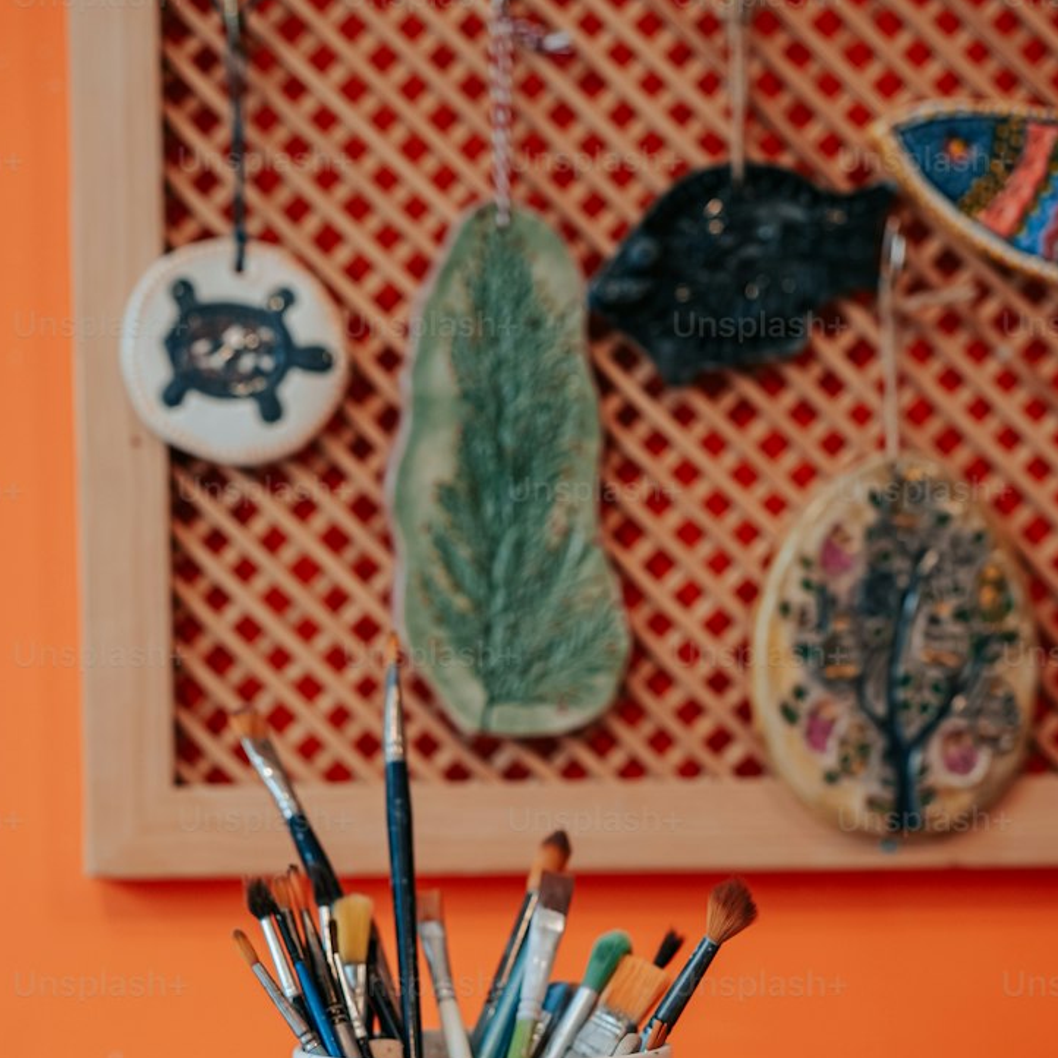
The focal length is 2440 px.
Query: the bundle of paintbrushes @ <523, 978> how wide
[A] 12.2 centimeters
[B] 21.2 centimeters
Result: [A]
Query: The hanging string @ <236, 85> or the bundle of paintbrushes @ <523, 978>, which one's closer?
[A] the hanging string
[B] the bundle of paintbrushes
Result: [B]
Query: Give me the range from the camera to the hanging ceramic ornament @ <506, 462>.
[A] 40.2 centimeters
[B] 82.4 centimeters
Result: [B]
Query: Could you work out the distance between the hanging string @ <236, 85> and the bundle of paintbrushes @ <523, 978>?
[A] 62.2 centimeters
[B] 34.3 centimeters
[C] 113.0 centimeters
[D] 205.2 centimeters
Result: [B]
